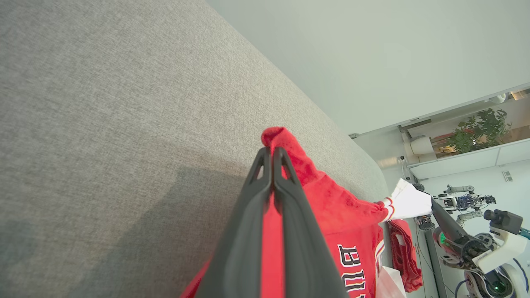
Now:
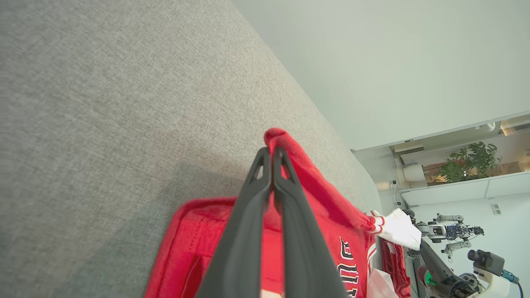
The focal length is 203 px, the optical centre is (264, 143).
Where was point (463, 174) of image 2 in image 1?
[473, 143]
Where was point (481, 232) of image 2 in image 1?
[493, 201]
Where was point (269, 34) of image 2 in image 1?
[256, 24]
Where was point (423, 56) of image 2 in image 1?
[425, 30]
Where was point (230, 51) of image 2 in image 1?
[200, 64]
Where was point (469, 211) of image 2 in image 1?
[480, 181]
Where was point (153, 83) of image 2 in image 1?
[102, 129]
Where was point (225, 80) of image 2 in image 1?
[196, 101]
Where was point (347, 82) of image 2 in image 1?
[344, 66]
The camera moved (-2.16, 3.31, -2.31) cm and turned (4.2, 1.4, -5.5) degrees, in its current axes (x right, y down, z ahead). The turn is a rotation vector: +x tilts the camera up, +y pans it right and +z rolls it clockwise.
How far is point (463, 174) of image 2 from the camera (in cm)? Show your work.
Same point in image 1: (473, 143)
Lens distortion: too large to triangulate
Estimated depth ≈ 311.1 cm
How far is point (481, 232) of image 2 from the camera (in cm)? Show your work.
Same point in image 1: (493, 201)
Lens distortion: too large to triangulate
Estimated depth ≈ 215.4 cm
